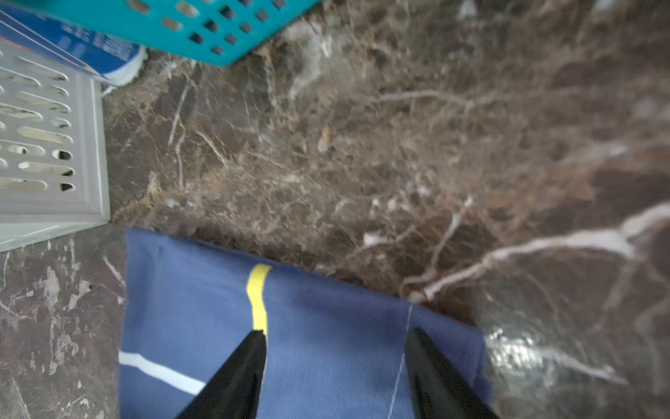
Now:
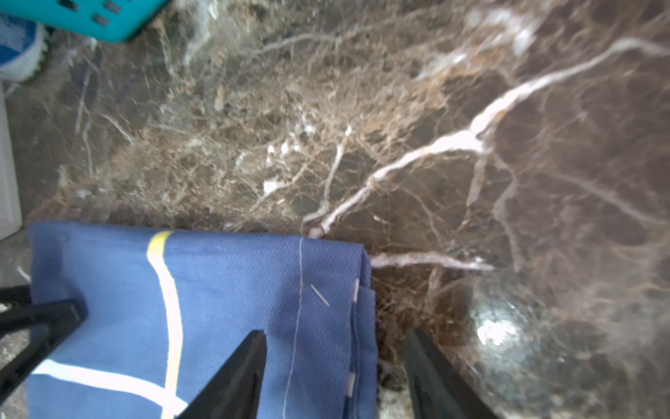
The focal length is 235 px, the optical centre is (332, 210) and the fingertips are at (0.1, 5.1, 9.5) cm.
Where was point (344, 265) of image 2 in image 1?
[463, 350]
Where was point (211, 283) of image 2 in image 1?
[304, 327]
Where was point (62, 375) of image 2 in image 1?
[149, 370]
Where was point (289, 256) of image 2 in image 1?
[396, 322]
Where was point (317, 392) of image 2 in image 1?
out of view
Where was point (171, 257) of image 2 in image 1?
[271, 296]
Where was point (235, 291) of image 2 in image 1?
[329, 341]
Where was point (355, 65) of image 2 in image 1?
[486, 134]
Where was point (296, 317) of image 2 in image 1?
[395, 381]
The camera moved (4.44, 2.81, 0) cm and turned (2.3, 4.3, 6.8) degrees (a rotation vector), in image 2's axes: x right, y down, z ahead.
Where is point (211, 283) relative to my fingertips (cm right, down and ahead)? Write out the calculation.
In image 1: (304, 327)
Lens distortion: small
With the camera's turn undone = (304, 327) rotated by (-2.3, -4.3, -6.8) degrees = (300, 344)
Parallax in x = 300 - 211 = 89 px
Pixels from centre = 300 - 332 = -32 px
Depth = (focal length · move right - pixels from centre · move ahead) / parallax = (235 · 4.44 - (-32) · 0) / 89 = (1043.4 - 0) / 89 = 1043.4 / 89 = 11.7 cm
Right of the camera ≈ -6.0 cm
Down from the camera ≈ 3.4 cm
Offset = (right, down, depth) - fingertips = (-6.0, 3.4, 11.7) - (0.1, 5.1, 9.5) = (-6.1, -1.7, 2.2) cm
If I closed now, would that point be between the fingertips? no
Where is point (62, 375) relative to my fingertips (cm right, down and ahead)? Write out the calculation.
In image 1: (149, 370)
Lens distortion: small
With the camera's turn undone = (149, 370) rotated by (-2.3, -4.3, -6.8) degrees = (136, 419)
Parallax in x = 136 - 62 = 74 px
Pixels from centre = 136 - 332 = -196 px
Depth = (focal length · move right - pixels from centre · move ahead) / parallax = (235 · 4.44 - (-196) · 0) / 74 = (1043.4 - 0) / 74 = 1043.4 / 74 = 14.1 cm
Right of the camera ≈ -16.2 cm
Down from the camera ≈ 9.2 cm
Offset = (right, down, depth) - fingertips = (-16.2, 9.2, 14.1) - (0.1, 5.1, 9.5) = (-16.3, 4.1, 4.6) cm
If I closed now, would that point be between the fingertips? no
